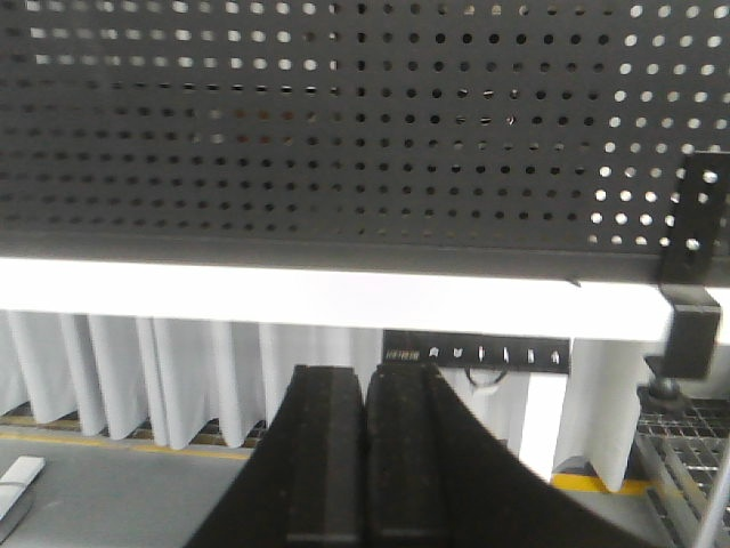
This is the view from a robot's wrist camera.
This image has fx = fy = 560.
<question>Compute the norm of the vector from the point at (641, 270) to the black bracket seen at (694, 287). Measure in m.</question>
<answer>The actual distance between the point at (641, 270) and the black bracket seen at (694, 287) is close to 0.035 m.</answer>
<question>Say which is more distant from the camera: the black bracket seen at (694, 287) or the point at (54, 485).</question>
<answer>As for the black bracket seen at (694, 287) and the point at (54, 485), the farther away is the point at (54, 485).</answer>
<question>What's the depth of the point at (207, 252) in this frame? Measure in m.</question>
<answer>Along the camera's viewing axis, the point at (207, 252) is 0.414 m out.</answer>
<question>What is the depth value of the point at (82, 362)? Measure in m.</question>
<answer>The picture puts the point at (82, 362) at a depth of 1.333 m.</answer>
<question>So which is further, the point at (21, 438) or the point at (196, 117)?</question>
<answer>In terms of distance to the camera, between the point at (21, 438) and the point at (196, 117) the larger belongs to the point at (21, 438).</answer>
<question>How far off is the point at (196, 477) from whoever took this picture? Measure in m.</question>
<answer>The camera is separated from the point at (196, 477) by 1.340 m.</answer>
